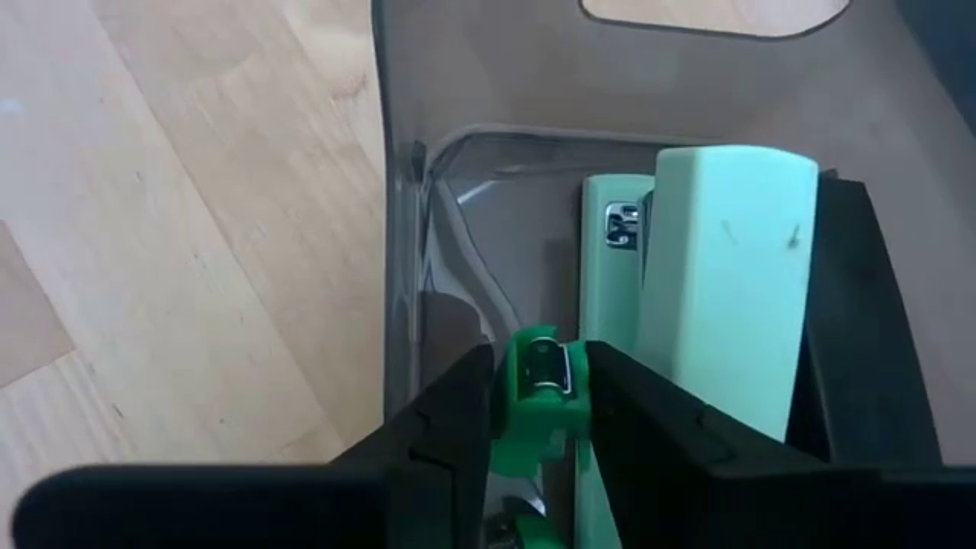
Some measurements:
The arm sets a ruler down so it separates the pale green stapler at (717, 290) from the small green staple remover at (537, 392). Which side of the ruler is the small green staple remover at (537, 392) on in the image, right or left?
left

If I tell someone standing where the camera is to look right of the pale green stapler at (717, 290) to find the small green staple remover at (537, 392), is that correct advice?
no

